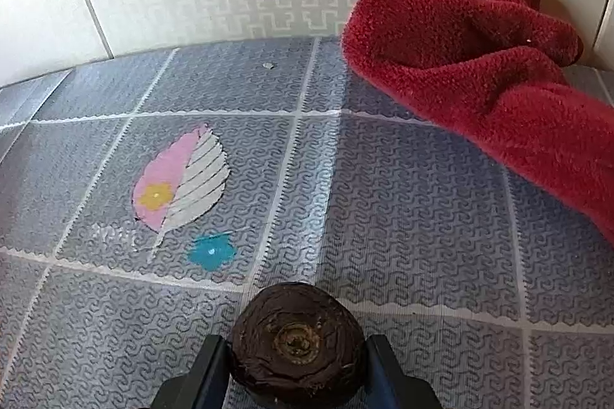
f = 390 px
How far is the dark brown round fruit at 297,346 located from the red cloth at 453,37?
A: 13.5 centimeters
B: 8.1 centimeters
A: 13.5 centimeters
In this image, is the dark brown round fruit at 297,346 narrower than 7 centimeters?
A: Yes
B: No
A: Yes
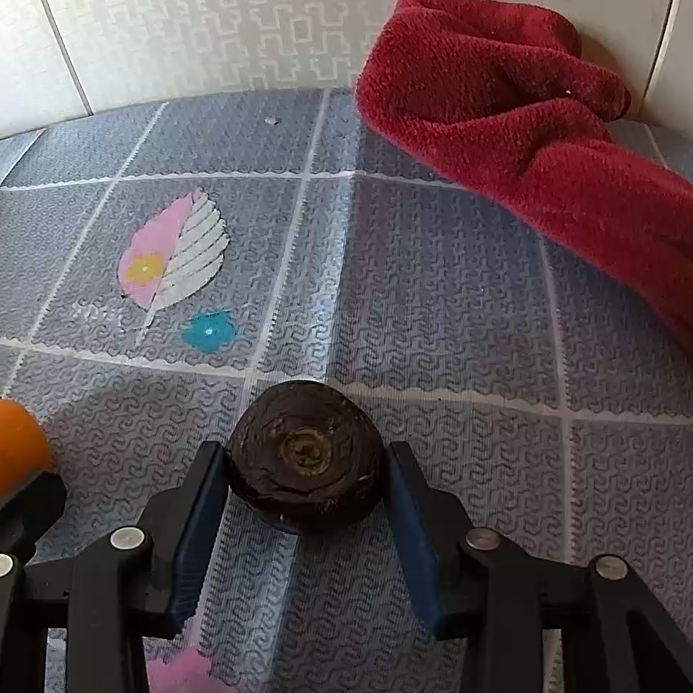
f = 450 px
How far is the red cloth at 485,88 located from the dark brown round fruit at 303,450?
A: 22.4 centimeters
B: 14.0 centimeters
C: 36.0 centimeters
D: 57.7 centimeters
B: 14.0 centimeters
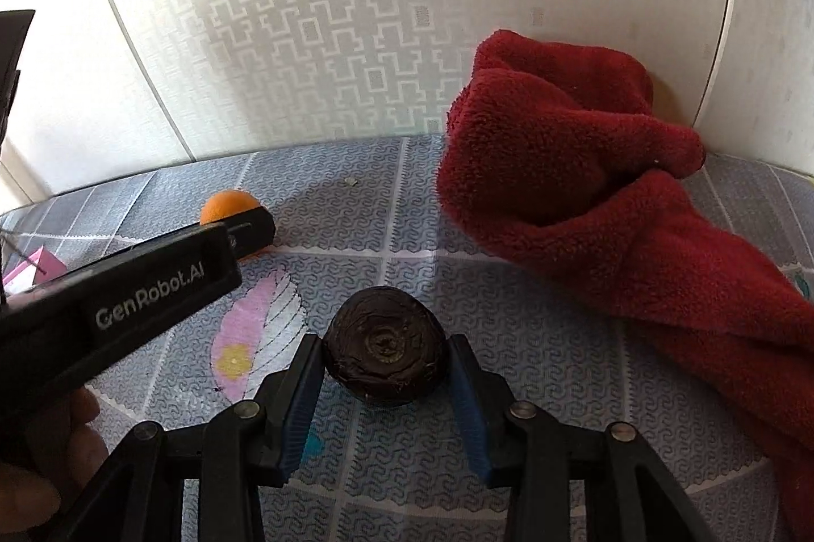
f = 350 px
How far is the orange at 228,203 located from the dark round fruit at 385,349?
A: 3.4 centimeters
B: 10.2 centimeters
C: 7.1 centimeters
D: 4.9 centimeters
B: 10.2 centimeters
